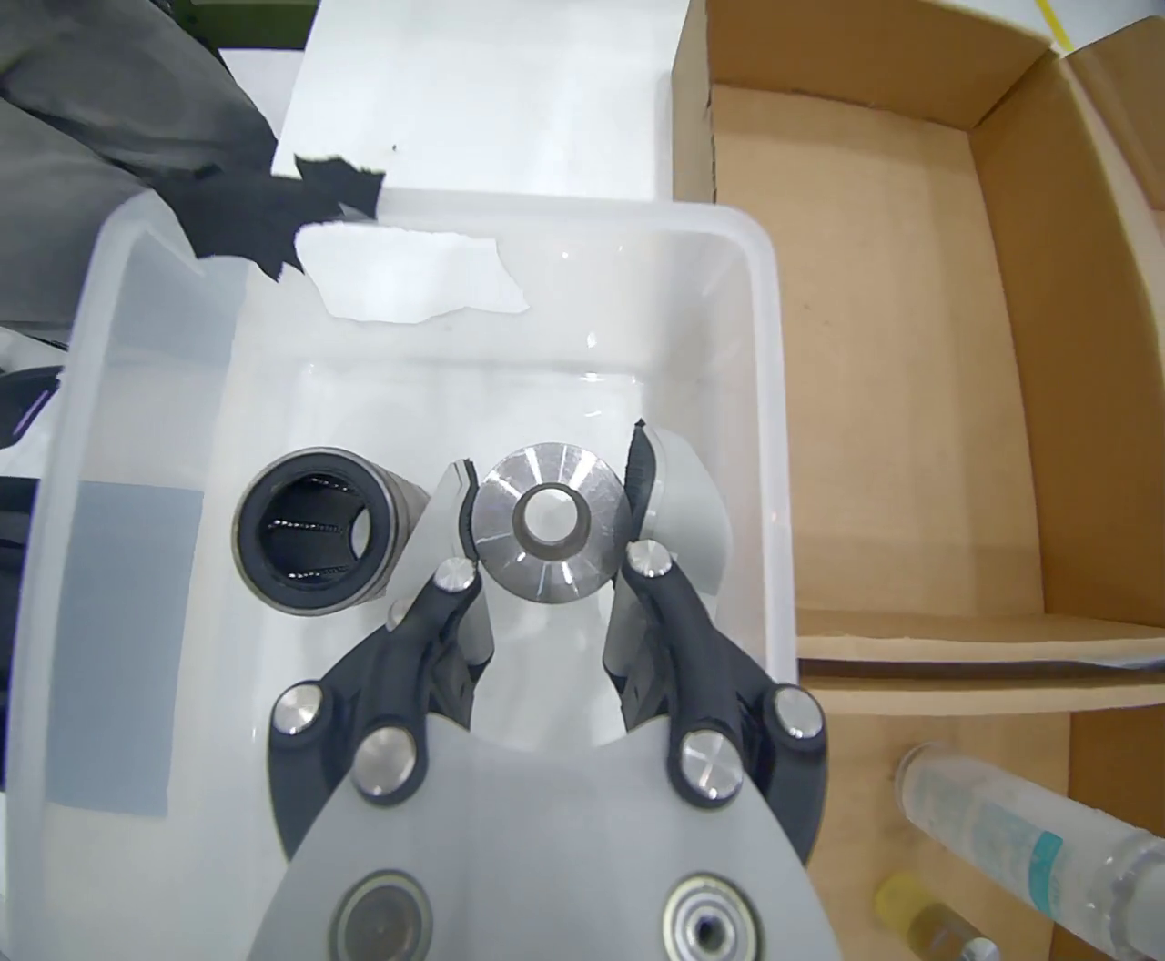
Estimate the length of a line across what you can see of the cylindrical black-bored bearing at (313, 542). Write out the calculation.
Real size ≈ 5.0 cm
Edges: (279, 609), (357, 456)
Size in the image = sqrt((357 - 279)^2 + (609 - 456)^2) = 172 px
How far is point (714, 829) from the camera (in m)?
0.05
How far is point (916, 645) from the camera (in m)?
0.14
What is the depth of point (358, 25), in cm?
25.5
